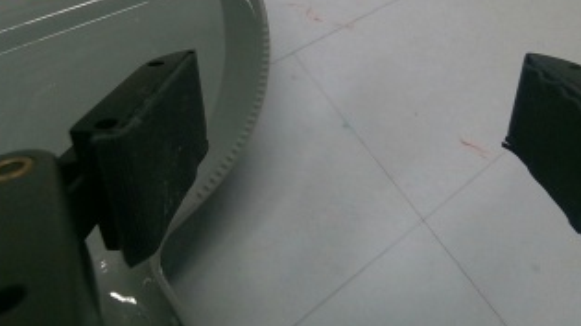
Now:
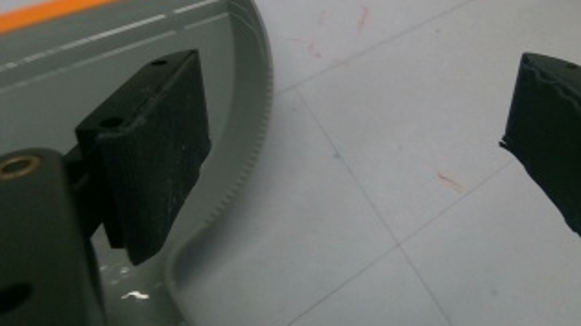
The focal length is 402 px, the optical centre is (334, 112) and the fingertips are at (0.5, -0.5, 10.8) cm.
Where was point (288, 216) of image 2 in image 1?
[295, 194]
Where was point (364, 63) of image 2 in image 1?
[368, 26]
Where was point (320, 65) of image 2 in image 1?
[320, 30]
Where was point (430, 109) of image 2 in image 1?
[445, 71]
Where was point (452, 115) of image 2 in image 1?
[470, 76]
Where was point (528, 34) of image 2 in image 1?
out of view
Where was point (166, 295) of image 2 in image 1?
[156, 287]
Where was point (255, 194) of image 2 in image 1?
[254, 171]
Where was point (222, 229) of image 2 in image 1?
[217, 212]
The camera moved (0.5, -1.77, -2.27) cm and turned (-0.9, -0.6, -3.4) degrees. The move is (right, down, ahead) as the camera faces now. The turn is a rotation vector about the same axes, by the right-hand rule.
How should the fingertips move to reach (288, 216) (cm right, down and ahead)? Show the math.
In image 1: (295, 194)
Lens distortion: small
Corrected for the turn = (295, 194) rotated by (0.9, 0.6, 3.4) degrees = (295, 185)
Shift in y = 185 - 216 = -31 px
Pixels from centre = 185 - 112 = 73 px
Depth = (focal length * move down - pixels from centre * move ahead) / shift = (402 * (-1.77) - 73 * (-2.27)) / (-31) = (-711.54 - (-165.71)) / (-31) = -545.83 / (-31) = 17.6 cm
Right of the camera = (x - centre x) * depth / focal length = (288 - 334) * 17.6 / 402 = -2.0 cm
Down from the camera = (y - centre y) * depth / focal length = (216 - 112) * 17.6 / 402 = 4.6 cm
Offset = (right, down, depth) - fingertips = (-2.0, 4.6, 17.6) - (0.5, -0.5, 10.8) = (-2.5, 5.1, 6.8) cm
Would the fingertips close on that exact spot? no
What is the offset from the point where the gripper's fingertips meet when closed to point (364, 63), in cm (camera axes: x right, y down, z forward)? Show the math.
In image 1: (368, 26)
Lens distortion: small
Corrected for the turn = (368, 26) rotated by (0.9, 0.6, 3.4) degrees = (378, 22)
Shift in y = 22 - 63 = -41 px
Pixels from centre = 22 - 112 = -90 px
Depth = (focal length * move down - pixels from centre * move ahead) / shift = (402 * (-1.77) - (-90) * (-2.27)) / (-41) = (-711.54 - 204.3) / (-41) = -915.84 / (-41) = 22.3 cm
Right of the camera = (x - centre x) * depth / focal length = (364 - 334) * 22.3 / 402 = 1.7 cm
Down from the camera = (y - centre y) * depth / focal length = (63 - 112) * 22.3 / 402 = -2.7 cm
Offset = (right, down, depth) - fingertips = (1.7, -2.7, 22.3) - (0.5, -0.5, 10.8) = (1.2, -2.2, 11.5) cm
Would the fingertips close on that exact spot? no
